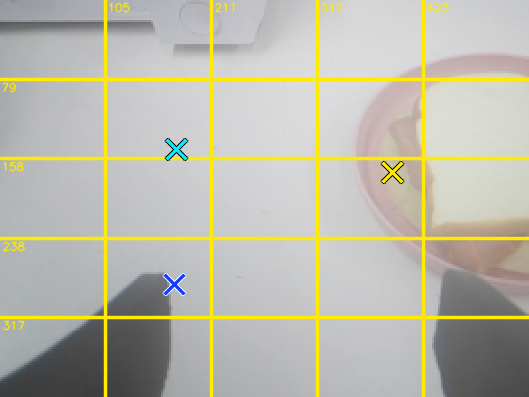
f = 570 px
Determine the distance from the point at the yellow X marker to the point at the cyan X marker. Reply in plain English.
Around 7.3 in.

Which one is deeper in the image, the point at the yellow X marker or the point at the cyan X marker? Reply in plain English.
The more distant is the point at the cyan X marker.

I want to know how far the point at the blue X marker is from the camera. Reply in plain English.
It's 16.0 in away.

